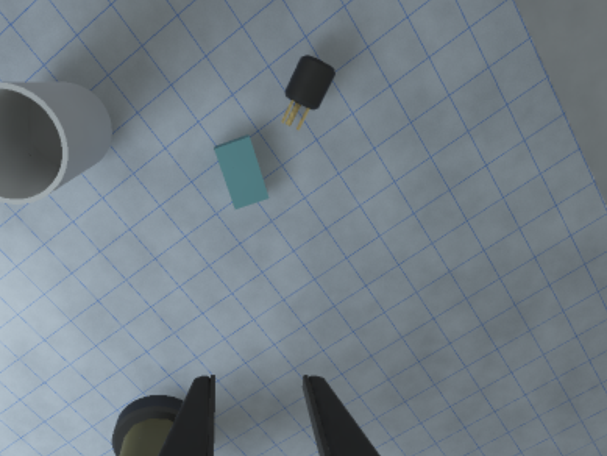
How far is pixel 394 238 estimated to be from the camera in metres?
0.41

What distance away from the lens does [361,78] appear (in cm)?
37.0

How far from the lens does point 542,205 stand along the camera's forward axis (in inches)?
16.79

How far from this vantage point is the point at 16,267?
0.36 meters

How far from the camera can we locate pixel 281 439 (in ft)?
1.50

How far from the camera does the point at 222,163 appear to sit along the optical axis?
353 millimetres

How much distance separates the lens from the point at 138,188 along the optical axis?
36.3 cm

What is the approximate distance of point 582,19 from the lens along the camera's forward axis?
1.24 meters
